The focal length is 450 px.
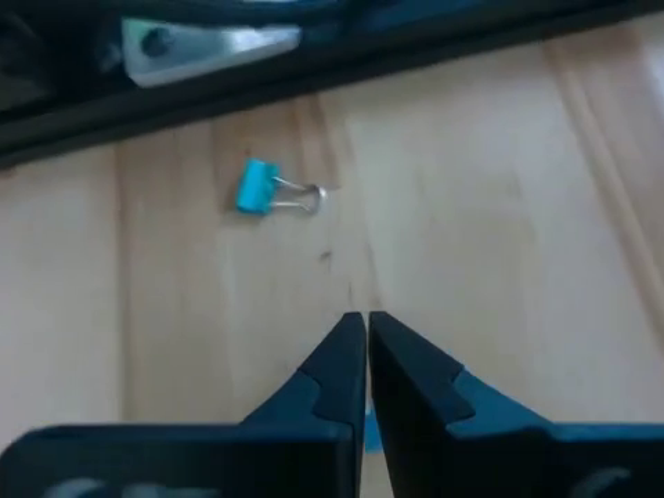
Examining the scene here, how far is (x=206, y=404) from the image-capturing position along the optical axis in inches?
4.92

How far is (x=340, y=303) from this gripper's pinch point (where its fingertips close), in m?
0.019

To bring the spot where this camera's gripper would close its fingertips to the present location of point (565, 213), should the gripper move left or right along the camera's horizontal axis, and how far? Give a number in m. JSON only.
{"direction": "right", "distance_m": 0.057}

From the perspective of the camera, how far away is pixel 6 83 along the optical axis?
12.0 centimetres

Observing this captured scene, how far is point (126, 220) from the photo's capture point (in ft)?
0.471

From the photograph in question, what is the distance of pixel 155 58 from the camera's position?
12.6 cm

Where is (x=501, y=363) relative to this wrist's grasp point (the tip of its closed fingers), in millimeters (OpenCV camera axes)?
(36, 10, 8)

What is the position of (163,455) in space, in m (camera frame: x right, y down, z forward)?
(-0.013, 0.016, 0.035)

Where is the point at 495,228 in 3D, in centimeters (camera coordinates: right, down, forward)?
(4.6, -0.6, 12.7)

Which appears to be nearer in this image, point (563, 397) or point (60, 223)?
point (563, 397)

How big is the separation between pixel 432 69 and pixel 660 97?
6.6 cm

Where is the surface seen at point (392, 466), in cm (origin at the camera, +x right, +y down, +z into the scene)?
(1.1, 4.0, 8.3)

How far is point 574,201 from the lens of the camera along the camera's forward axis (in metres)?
0.126

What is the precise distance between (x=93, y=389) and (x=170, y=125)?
8.7 cm

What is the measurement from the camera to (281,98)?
0.146 metres

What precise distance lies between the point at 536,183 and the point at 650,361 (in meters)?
0.055

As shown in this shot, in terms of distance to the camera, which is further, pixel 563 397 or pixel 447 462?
pixel 563 397

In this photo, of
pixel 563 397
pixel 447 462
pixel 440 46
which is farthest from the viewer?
pixel 440 46

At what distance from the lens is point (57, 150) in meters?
0.151

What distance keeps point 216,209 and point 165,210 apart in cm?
1.7

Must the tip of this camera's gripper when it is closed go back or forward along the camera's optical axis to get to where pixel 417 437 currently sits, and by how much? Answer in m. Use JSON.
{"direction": "back", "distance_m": 0.043}

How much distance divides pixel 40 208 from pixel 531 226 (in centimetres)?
15.6

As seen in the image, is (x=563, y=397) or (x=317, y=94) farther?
(x=317, y=94)

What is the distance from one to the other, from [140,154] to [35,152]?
0.119ft

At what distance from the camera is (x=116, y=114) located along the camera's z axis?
139 mm

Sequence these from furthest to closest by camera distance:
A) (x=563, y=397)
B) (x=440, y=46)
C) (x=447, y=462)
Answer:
(x=440, y=46), (x=563, y=397), (x=447, y=462)

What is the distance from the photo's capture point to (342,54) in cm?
13.2
